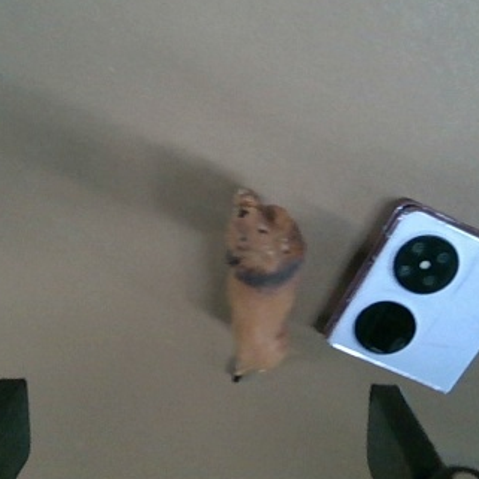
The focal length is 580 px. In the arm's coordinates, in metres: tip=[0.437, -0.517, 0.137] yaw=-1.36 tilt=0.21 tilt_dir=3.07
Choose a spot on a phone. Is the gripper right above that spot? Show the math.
Phone: pixel (429, 299)
Where the gripper would land: (223, 285)
Offset right in the image ≈ 0.097 m
Offset up in the image ≈ -0.021 m
Image right, in the arm's axes = (cos(yaw), sin(yaw)) = (cos(-1.36), sin(-1.36)) = (0.209, -0.978)
Image up, in the arm's axes = (-sin(yaw), cos(yaw)) = (0.978, 0.209)
Move = offset right · image right + offset up · image up = 0.097 · (0.209, -0.978) + (-0.021) · (0.978, 0.209) = (0.000, -0.099) m
New position = tip + move = (0.437, -0.517) + (0.000, -0.099) = (0.437, -0.616) m
Length of the move = √(0.000² + (-0.099)²) = 0.099 m
Lined up (within 0.02 m)? 0.099 ≥ 0.02, so no
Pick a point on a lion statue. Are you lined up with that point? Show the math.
Lion statue: pixel (261, 284)
Where the gripper would land: (223, 285)
Offset right in the image ≈ 0.017 m
Offset up in the image ≈ 0.009 m
Image right, in the arm's axes = (cos(yaw), sin(yaw)) = (cos(-1.36), sin(-1.36)) = (0.209, -0.978)
Image up, in the arm's axes = (-sin(yaw), cos(yaw)) = (0.978, 0.209)
Move = offset right · image right + offset up · image up = 0.017 · (0.209, -0.978) + 0.009 · (0.978, 0.209) = (0.012, -0.015) m
New position = tip + move = (0.437, -0.517) + (0.012, -0.015) = (0.449, -0.532) m
Length of the move = √(0.012² + (-0.015)²) = 0.019 m
Lined up (within 0.02 m)? 0.019 < 0.02, so yes
